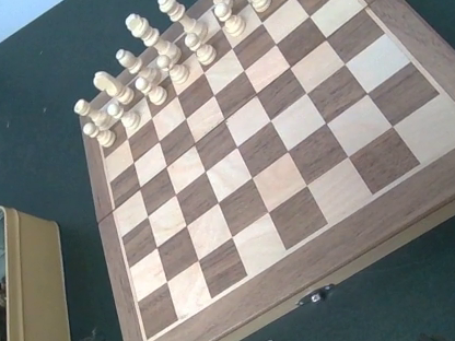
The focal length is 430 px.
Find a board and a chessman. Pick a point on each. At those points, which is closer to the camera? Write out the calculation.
Board: pixel (336, 132), depth ≈ 26.8 cm
Chessman: pixel (147, 75), depth ≈ 37.6 cm
Compare the depths: 26.8 < 37.6
Answer: board
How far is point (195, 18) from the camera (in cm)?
38.4
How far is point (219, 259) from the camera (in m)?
0.29
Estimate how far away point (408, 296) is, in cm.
23.9
